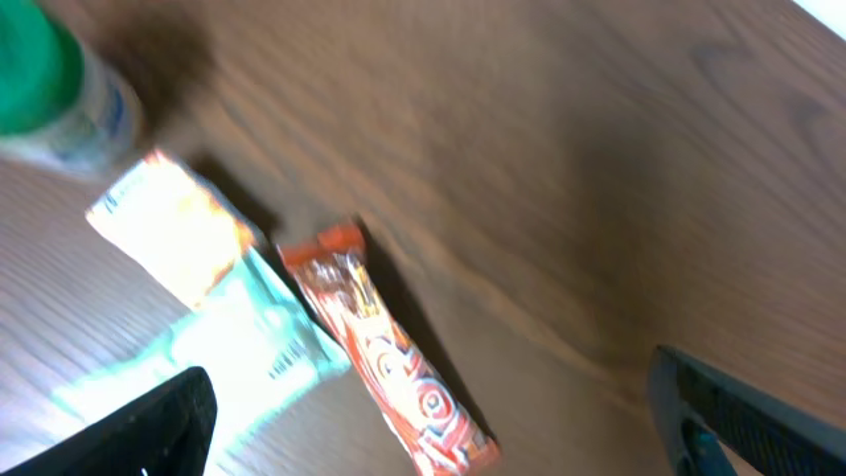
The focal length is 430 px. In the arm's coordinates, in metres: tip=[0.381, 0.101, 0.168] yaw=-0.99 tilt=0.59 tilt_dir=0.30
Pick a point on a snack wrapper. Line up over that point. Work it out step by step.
Snack wrapper: pixel (163, 213)
Where the gripper would land: (371, 333)
Error right in the image ≈ -0.113 m
Error up in the image ≈ 0.065 m
Image right, in the arm's axes = (cos(yaw), sin(yaw)) = (cos(-0.99), sin(-0.99)) = (0.549, -0.836)
Image up, in the arm's axes = (-sin(yaw), cos(yaw)) = (0.836, 0.549)
Move = error right × image right + error up × image up = -0.113 × (0.549, -0.836) + 0.065 × (0.836, 0.549) = (-0.008, 0.130) m
New position = tip + move = (0.381, 0.101) + (-0.008, 0.130) = (0.373, 0.231) m
Distance to move = √((-0.008)² + 0.130²) = 0.130 m
Lined up before the move (within 0.02 m)? 0.130 ≥ 0.02, so no
